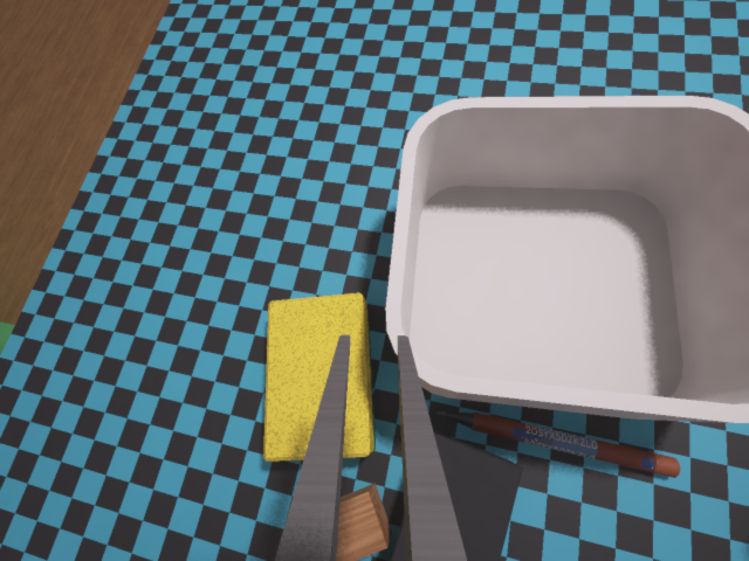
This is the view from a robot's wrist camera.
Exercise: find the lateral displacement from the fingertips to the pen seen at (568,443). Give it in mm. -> 104 to the right
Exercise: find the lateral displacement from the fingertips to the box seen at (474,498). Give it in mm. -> 48 to the right
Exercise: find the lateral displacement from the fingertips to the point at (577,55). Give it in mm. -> 153 to the right
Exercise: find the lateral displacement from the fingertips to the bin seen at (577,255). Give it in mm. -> 128 to the right
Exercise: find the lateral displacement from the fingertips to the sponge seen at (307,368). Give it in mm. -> 39 to the left
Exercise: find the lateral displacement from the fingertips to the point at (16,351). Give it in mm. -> 260 to the left
